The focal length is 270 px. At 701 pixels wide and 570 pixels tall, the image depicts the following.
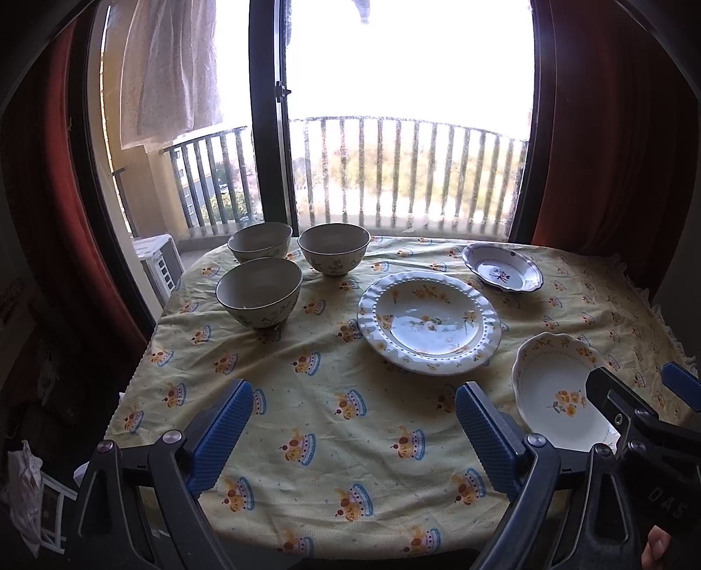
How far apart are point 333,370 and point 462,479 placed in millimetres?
199

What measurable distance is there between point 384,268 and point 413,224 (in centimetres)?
36.2

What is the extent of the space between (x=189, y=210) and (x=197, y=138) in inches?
28.40

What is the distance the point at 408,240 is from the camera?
594 millimetres

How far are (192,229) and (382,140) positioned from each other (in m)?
2.321

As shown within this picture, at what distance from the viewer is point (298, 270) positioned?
0.379 metres

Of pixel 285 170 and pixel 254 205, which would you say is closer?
pixel 285 170

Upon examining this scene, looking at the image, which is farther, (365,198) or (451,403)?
(365,198)

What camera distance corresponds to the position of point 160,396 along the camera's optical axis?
0.906ft

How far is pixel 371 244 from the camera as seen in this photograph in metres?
0.579

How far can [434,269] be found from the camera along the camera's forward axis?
50.4 centimetres

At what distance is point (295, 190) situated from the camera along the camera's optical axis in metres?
0.728

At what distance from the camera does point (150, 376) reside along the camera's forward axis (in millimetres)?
294

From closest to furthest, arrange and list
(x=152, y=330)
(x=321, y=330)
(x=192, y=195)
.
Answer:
(x=321, y=330) → (x=152, y=330) → (x=192, y=195)

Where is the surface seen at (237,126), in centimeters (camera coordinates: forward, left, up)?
(161.7, 90.0, 139.8)

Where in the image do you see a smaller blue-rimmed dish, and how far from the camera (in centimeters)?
(502, 272), 49.1 centimeters

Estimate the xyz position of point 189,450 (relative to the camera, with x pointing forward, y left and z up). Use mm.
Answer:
(63, 50, -44)

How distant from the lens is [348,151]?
662 millimetres
